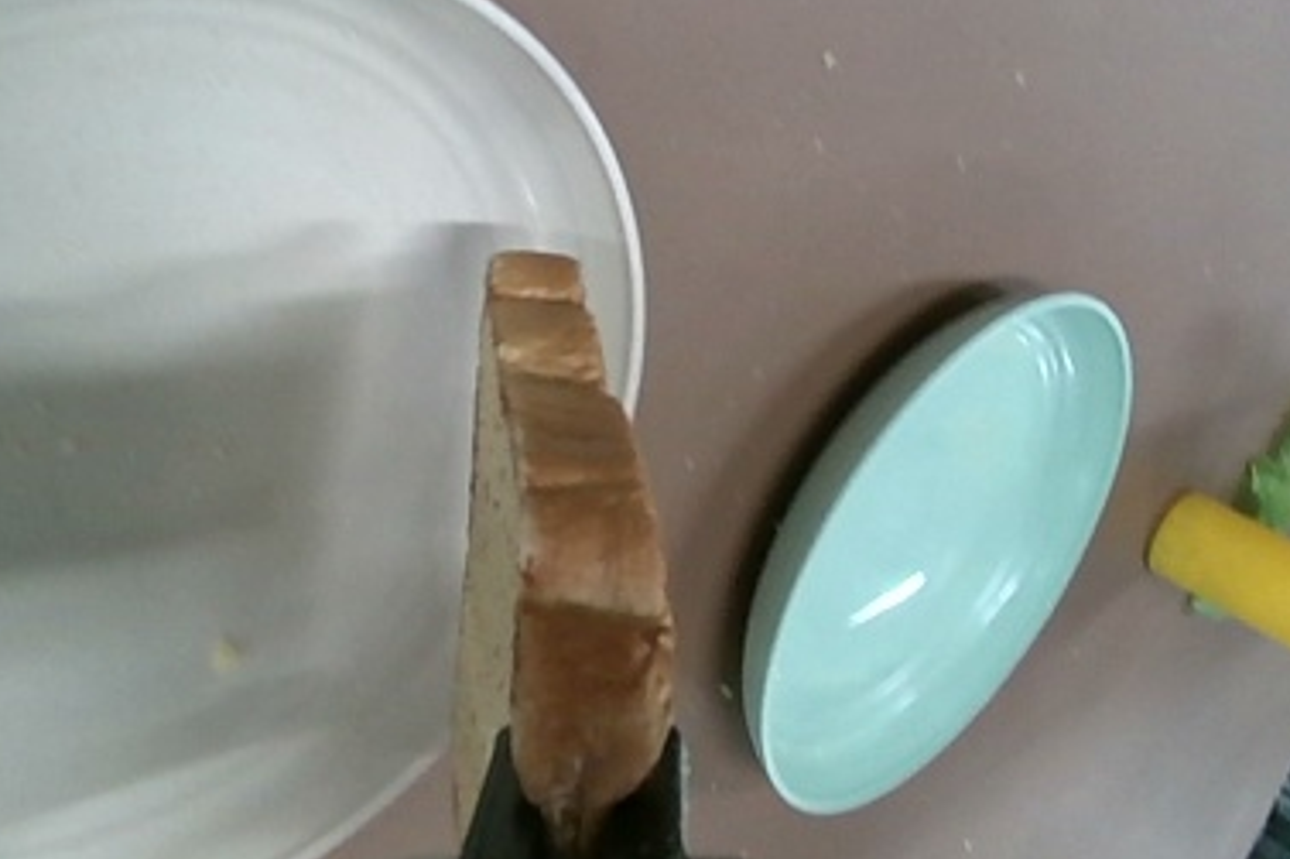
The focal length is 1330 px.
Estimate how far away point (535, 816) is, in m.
0.13
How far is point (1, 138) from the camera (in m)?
0.20
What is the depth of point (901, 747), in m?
0.52
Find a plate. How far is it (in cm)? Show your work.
Location: (935, 535)
Opposite edges: (784, 799), (1071, 297)
Span in the image = sqrt((1071 - 784)**2 + (799 - 297)**2) = 578 px
Actual span ~ 19.9 cm
Distance from the camera = focal length * actual span / span in the image = 1330 * 19.9 / 578 = 45.8 cm
